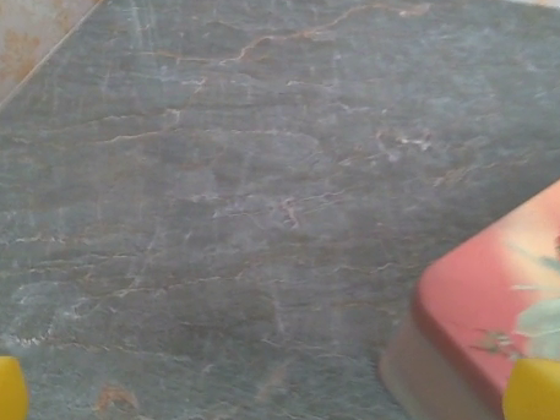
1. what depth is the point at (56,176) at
approximately 31 centimeters
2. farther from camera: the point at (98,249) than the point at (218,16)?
no
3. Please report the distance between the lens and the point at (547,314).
approximately 17 centimeters
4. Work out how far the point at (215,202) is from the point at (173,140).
approximately 6 centimeters
